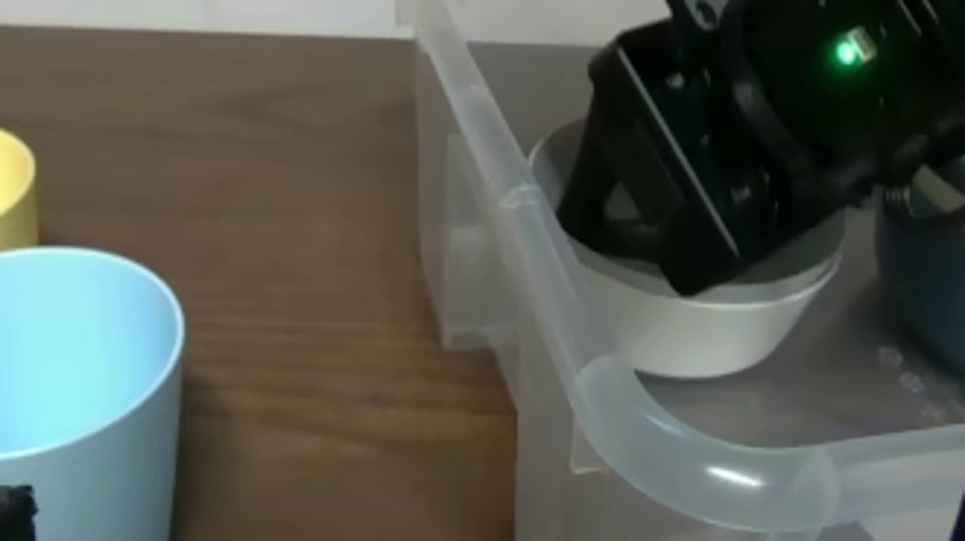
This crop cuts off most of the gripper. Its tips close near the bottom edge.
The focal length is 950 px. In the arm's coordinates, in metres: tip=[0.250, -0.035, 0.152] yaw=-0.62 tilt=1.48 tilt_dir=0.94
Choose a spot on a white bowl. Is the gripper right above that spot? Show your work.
White bowl: at (700, 337)
Going straight down, the gripper lands: below the picture
Offset right in the picture ≈ 0.094 m
Offset up in the picture ≈ 0.196 m
Picture right, in the arm's axes = (cos(yaw), sin(yaw)) = (cos(-0.62), sin(-0.62)) = (0.814, -0.581)
Picture up, in the arm's axes = (-sin(yaw), cos(yaw)) = (0.581, 0.814)
Move = offset right * picture right + offset up * picture up = 0.094 * (0.814, -0.581) + 0.196 * (0.581, 0.814) = (0.190, 0.105) m
Goal = tip + move = (0.250, -0.035) + (0.190, 0.105) = (0.440, 0.070) m
Length of the move = sqrt(0.190^2 + 0.105^2) = 0.217 m
Lined up (within 0.02 m)? 0.217 >= 0.02, so no
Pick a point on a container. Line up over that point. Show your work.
Container: at (735, 501)
Going straight down, the gripper lands: below the picture
Offset right in the picture ≈ 0.046 m
Offset up in the picture ≈ 0.039 m
Picture right, in the arm's axes = (cos(yaw), sin(yaw)) = (cos(-0.62), sin(-0.62)) = (0.814, -0.581)
Picture up, in the arm's axes = (-sin(yaw), cos(yaw)) = (0.581, 0.814)
Move = offset right * picture right + offset up * picture up = 0.046 * (0.814, -0.581) + 0.039 * (0.581, 0.814) = (0.060, 0.005) m
Goal = tip + move = (0.250, -0.035) + (0.060, 0.005) = (0.310, -0.030) m
Length of the move = sqrt(0.060^2 + 0.005^2) = 0.060 m
Lined up already (within 0.02 m)? 0.060 >= 0.02, so no
